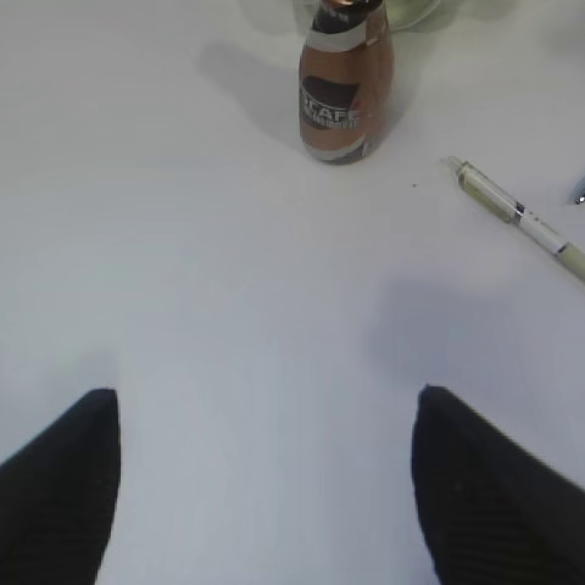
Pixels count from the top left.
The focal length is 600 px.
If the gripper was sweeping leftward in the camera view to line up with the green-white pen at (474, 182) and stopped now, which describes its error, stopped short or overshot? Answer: Overshot.
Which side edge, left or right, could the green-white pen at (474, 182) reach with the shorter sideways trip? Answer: Right.
